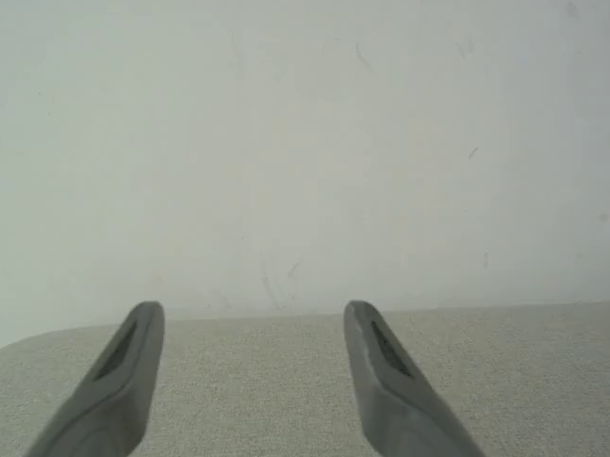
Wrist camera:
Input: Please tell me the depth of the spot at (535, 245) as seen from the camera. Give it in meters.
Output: It's about 0.574 m away.
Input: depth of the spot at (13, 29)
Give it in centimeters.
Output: 45.8 cm.
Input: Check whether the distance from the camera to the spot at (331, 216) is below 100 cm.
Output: Yep.
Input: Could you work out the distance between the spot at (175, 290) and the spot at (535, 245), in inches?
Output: Straight line: 17.6 in.
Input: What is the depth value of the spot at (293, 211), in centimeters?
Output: The spot at (293, 211) sits about 54.9 cm away.
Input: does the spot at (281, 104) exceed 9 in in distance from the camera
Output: Yep.
